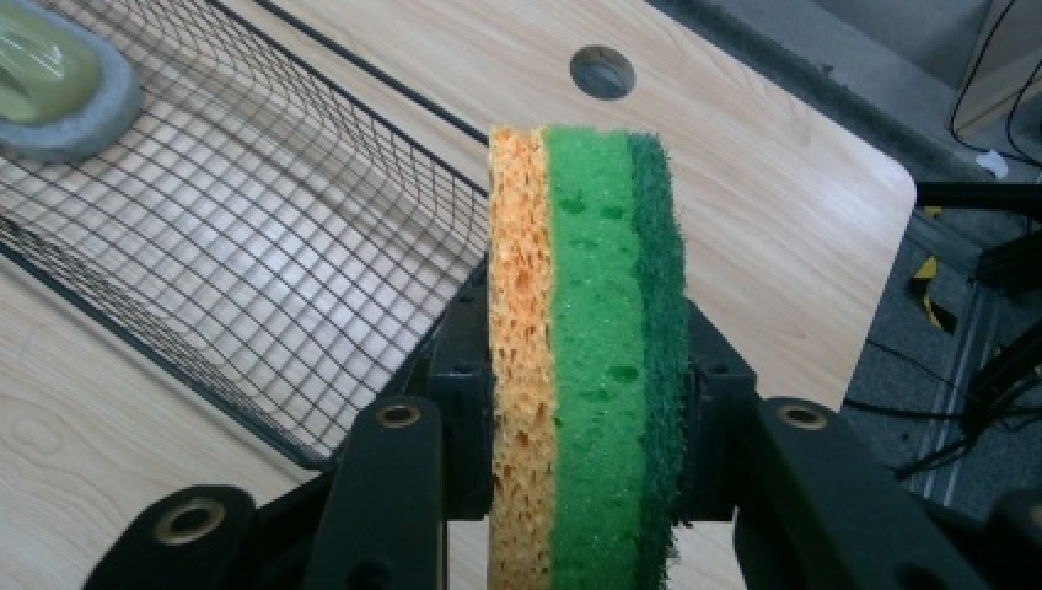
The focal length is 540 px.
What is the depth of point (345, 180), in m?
0.325
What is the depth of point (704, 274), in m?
0.346
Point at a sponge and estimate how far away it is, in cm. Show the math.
Location: (588, 308)
Endpoints: (492, 358), (684, 358)
Size in pixels = 684 − 492 = 192 px
Physical size ≈ 2.7 cm
Depth = focal length × physical size / size in pixels = 540 × 2.7 / 192 = 7.6 cm
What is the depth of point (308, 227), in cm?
31.1
